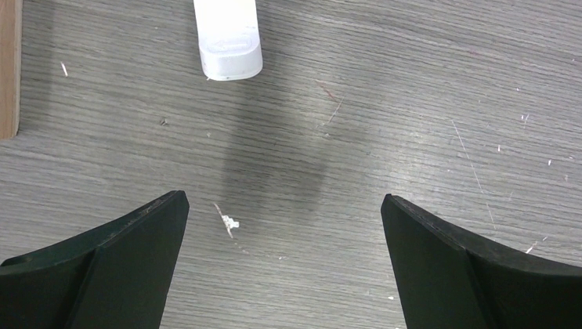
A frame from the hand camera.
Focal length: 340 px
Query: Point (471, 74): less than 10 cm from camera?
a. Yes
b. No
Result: b
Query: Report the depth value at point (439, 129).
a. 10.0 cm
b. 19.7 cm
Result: b
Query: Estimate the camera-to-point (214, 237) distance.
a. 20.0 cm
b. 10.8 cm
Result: a
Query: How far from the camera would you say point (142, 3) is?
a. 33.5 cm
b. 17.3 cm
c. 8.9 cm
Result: b
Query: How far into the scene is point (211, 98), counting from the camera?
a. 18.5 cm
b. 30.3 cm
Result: a
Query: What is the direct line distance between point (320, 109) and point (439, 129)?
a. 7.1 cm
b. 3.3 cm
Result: a
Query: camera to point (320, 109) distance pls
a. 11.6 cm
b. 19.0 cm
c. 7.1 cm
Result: b
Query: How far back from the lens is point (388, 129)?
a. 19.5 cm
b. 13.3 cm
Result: a
